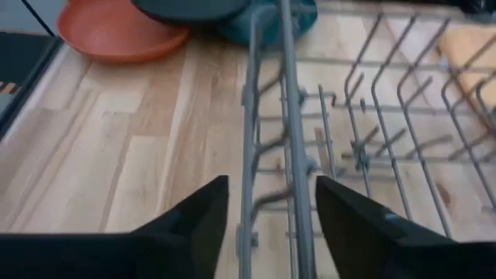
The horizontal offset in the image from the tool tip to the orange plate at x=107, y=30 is 22.9 cm left.
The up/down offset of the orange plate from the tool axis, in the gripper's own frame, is 8.1 cm up.
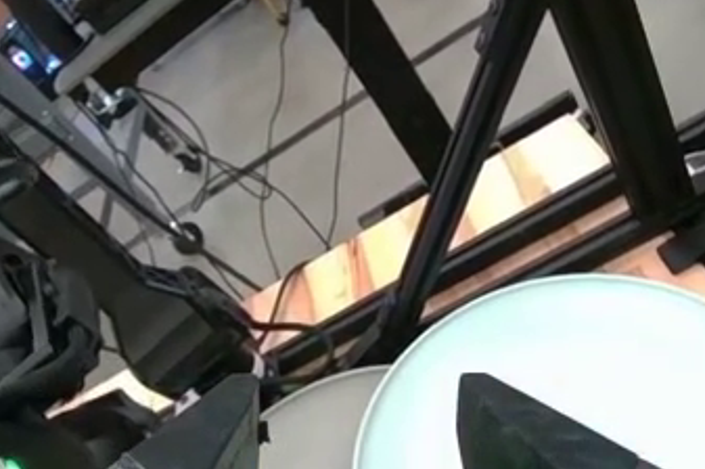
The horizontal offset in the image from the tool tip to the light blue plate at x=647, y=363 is 21.0 cm right.
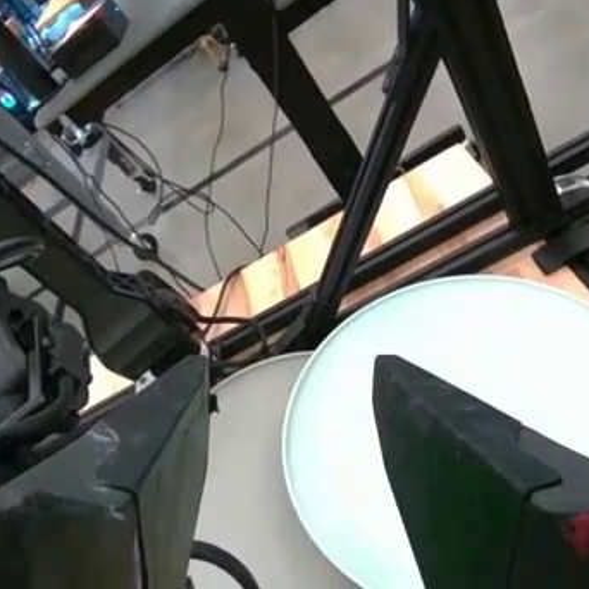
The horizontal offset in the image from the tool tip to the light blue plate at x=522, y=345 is 20.5 cm right.
